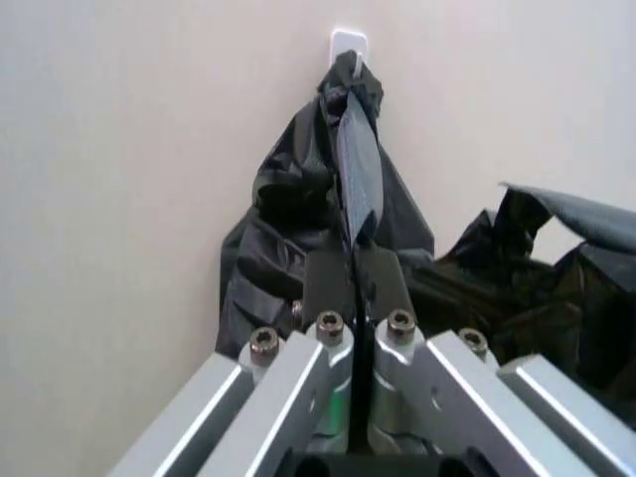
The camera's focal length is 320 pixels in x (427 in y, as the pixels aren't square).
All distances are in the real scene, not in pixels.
### Kindly provide the distance between point (x=395, y=112) and point (x=234, y=215).
About 9.4 inches apart.

### For my depth test, please say which of point (x=395, y=112) and point (x=49, y=284) is the farther object.
Point (x=395, y=112) is the farther one.

### depth of point (x=234, y=215)
It's 15.6 inches away.

### i need the depth for point (x=484, y=196)
It's 19.9 inches away.

### What's the as-the-crow-flies distance from point (x=484, y=196) to point (x=49, y=284)?
It's about 23.1 inches.

### Which of point (x=73, y=269) and point (x=432, y=83) is at the front, depth-wise?
Point (x=73, y=269) is nearer the lens.

### What's the camera depth reading for point (x=294, y=43)?
I'd say 15.3 inches.

